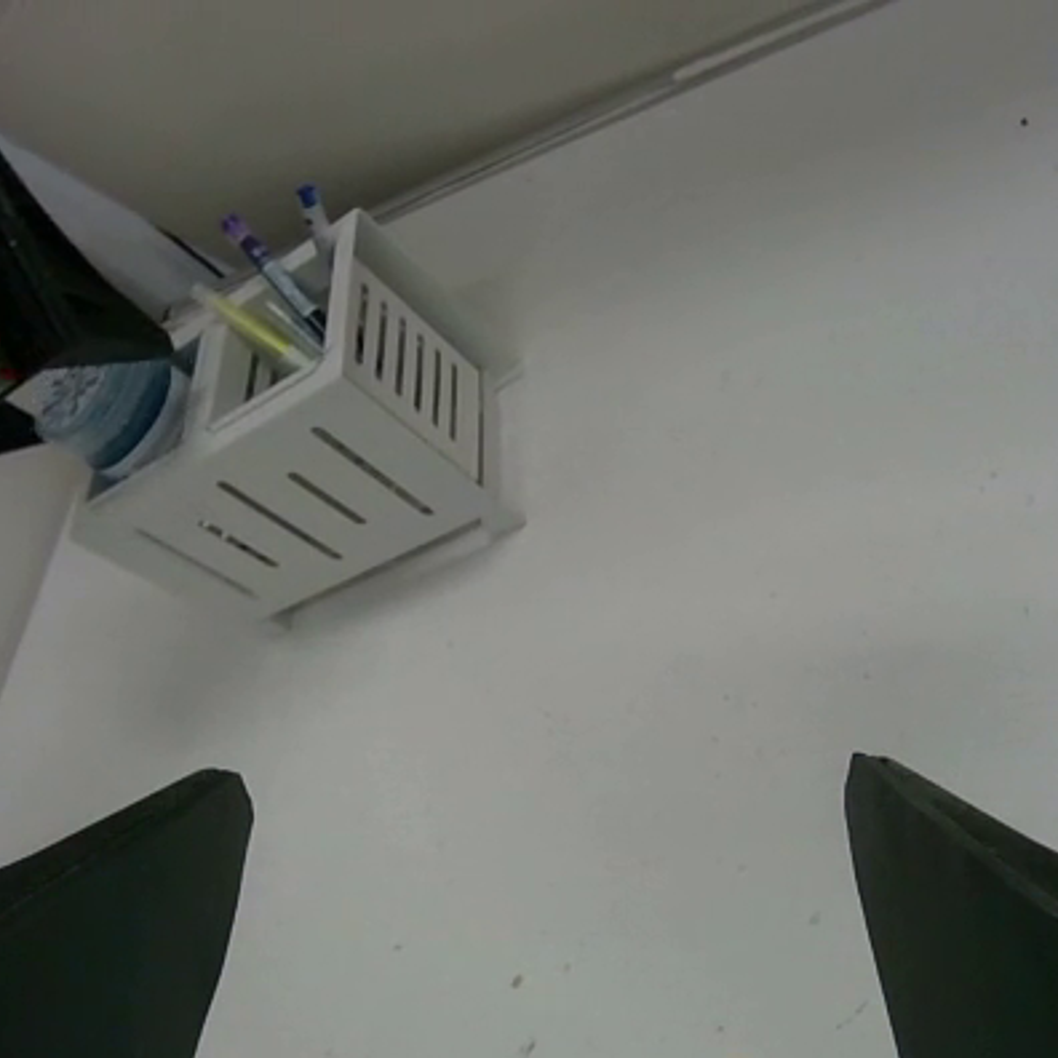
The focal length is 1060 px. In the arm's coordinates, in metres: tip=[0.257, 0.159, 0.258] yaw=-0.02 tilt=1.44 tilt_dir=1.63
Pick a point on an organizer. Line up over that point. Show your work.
Organizer: pixel (300, 482)
Spot straight below the gripper: (1008, 1043)
Gap right in the picture ≈ -0.227 m
Gap up in the picture ≈ 0.251 m
Picture right, in the arm's axes = (cos(yaw), sin(yaw)) = (cos(-0.02), sin(-0.02)) = (1.000, -0.020)
Picture up, in the arm's axes = (-sin(yaw), cos(yaw)) = (0.020, 1.000)
Move = gap right × picture right + gap up × picture up = -0.227 × (1.000, -0.020) + 0.251 × (0.020, 1.000) = (-0.222, 0.256) m
Target = tip + move = (0.257, 0.159) + (-0.222, 0.256) = (0.035, 0.415) m
Distance to move = √((-0.222)² + 0.256²) = 0.339 m
Lined up to begin with (within 0.02 m)? 0.339 ≥ 0.02, so no
